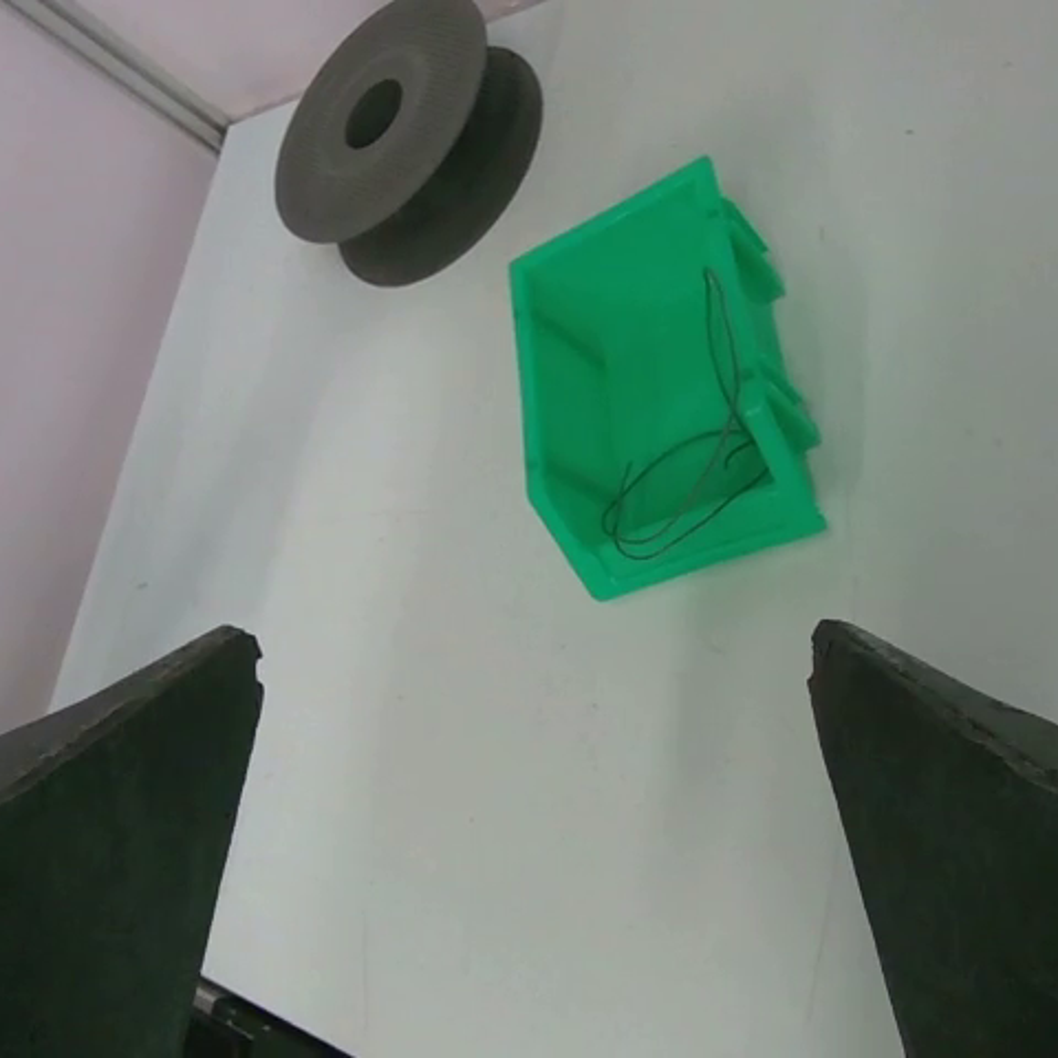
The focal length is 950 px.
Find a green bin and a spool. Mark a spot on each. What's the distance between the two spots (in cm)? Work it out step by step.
Green bin: at (668, 428), depth ~ 50.5 cm
Spool: at (415, 126), depth ~ 61.5 cm
Gap in the image plane ~ 25.7 cm
Depth gap = 61.5 - 50.5 = 11.0 cm
Straight-line distance = sqrt(gap in the image plane**2 + depth gap**2) = sqrt(25.7**2 + 11.0**2) = 28.0 cm
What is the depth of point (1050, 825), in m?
0.08
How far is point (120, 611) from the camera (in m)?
0.78
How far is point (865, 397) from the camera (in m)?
0.45
